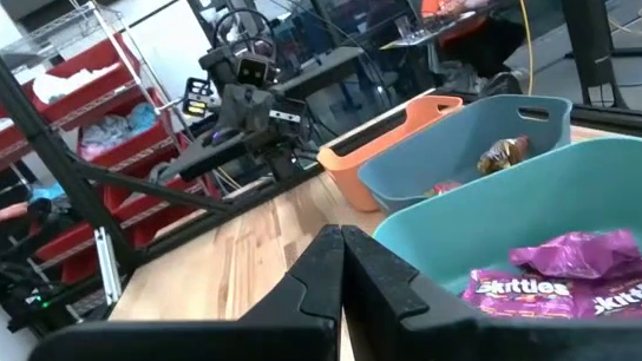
closer one? the surface at x=360, y=170 / the surface at x=217, y=115
the surface at x=360, y=170
From the camera, how far is the surface at x=571, y=263 (m)? A rough figure will do.
0.27 metres
Compute the depth of the surface at x=626, y=53 in camera coordinates. I need it in m. A rough figure will do.
2.75 metres
Depth check: which is nearer the camera, the surface at x=382, y=124 or the surface at x=148, y=211?
the surface at x=382, y=124
How far does the surface at x=67, y=46 lie from the point of view of this shot (m)? A rough figure will do.
2.71 metres
Length of the straight line joining the surface at x=148, y=211 and the surface at x=217, y=115 (m)? A rough figure will do.
2.15 metres
